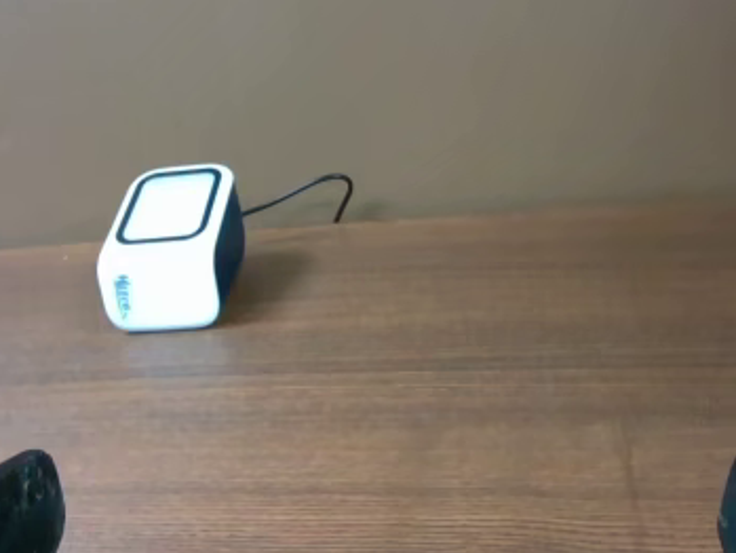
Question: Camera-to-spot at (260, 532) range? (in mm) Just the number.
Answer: 337

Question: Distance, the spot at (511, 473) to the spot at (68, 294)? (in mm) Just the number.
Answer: 421

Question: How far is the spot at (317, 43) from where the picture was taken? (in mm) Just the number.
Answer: 587

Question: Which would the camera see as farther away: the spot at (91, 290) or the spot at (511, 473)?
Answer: spot at (91, 290)

